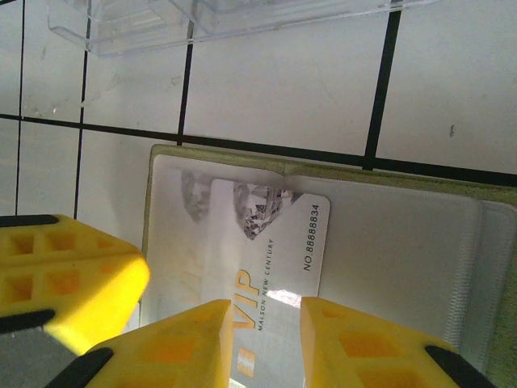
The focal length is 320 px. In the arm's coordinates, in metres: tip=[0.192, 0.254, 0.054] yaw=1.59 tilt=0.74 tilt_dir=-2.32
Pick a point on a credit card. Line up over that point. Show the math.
Credit card: pixel (275, 234)
Going straight down, the gripper lands at: (314, 288)
Error right in the image ≈ -0.017 m
Error up in the image ≈ 0.020 m
Image right, in the arm's axes = (cos(yaw), sin(yaw)) = (cos(1.59), sin(1.59)) = (-0.019, 1.000)
Image up, in the arm's axes = (-sin(yaw), cos(yaw)) = (-1.000, -0.019)
Move = error right × image right + error up × image up = -0.017 × (-0.019, 1.000) + 0.020 × (-1.000, -0.019) = (-0.020, -0.017) m
New position = tip + move = (0.192, 0.254) + (-0.020, -0.017) = (0.172, 0.237) m
Length of the move = √((-0.020)² + (-0.017)²) = 0.026 m
Lined up already (within 0.02 m)? 0.026 ≥ 0.02, so no
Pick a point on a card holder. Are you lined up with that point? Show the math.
Card holder: pixel (404, 251)
Going straight down, the gripper lands at: (314, 288)
Error right in the image ≈ 0.031 m
Error up in the image ≈ 0.015 m
Image right, in the arm's axes = (cos(yaw), sin(yaw)) = (cos(1.59), sin(1.59)) = (-0.019, 1.000)
Image up, in the arm's axes = (-sin(yaw), cos(yaw)) = (-1.000, -0.019)
Move = error right × image right + error up × image up = 0.031 × (-0.019, 1.000) + 0.015 × (-1.000, -0.019) = (-0.016, 0.031) m
New position = tip + move = (0.192, 0.254) + (-0.016, 0.031) = (0.176, 0.285) m
Length of the move = √((-0.016)² + 0.031²) = 0.035 m
Lined up (within 0.02 m)? 0.035 ≥ 0.02, so no
